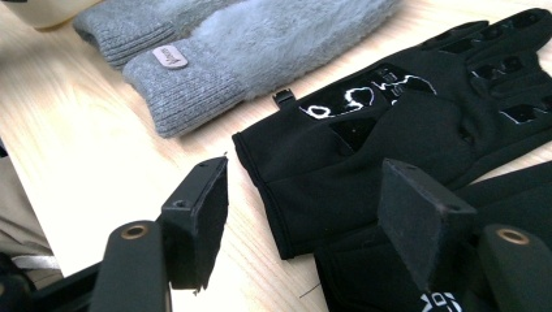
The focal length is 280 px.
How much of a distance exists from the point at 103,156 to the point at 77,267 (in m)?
0.076

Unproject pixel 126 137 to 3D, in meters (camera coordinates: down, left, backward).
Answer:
(-0.014, 0.109, -0.206)

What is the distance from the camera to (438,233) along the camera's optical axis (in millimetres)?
67

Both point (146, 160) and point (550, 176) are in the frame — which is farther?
point (146, 160)

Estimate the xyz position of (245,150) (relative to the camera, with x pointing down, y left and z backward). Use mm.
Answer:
(-3, 18, -168)

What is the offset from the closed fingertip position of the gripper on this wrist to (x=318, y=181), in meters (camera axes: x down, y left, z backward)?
(0.007, -0.013, -0.034)

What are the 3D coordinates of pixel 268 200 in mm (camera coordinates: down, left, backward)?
(23, 3, -145)

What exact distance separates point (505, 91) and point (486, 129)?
0.030 metres

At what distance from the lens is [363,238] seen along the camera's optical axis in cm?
12.9

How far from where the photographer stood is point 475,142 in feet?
0.483

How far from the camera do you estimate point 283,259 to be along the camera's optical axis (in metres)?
0.137

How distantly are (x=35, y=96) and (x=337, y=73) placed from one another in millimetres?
265

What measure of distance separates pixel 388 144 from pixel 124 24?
23.0 cm

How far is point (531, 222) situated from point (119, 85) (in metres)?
0.287

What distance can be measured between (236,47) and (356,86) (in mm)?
85

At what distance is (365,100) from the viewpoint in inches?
6.98

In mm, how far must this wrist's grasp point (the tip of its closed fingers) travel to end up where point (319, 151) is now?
47

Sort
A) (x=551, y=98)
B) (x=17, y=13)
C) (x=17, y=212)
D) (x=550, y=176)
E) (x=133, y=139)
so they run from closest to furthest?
(x=550, y=176)
(x=551, y=98)
(x=133, y=139)
(x=17, y=13)
(x=17, y=212)

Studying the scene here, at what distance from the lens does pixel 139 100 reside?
22.6 cm

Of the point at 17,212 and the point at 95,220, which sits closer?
the point at 95,220

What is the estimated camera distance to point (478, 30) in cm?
18.6

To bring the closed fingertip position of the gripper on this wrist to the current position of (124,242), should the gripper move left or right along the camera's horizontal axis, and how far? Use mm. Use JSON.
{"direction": "left", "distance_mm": 42}

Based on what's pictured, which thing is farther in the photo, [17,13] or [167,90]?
[17,13]

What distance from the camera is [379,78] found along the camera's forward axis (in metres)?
0.184

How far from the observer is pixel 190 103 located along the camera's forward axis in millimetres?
177

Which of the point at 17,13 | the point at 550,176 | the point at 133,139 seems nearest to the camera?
the point at 550,176

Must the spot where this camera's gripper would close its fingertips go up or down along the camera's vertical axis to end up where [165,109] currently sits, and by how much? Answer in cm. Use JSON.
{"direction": "up", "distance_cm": 3.5}
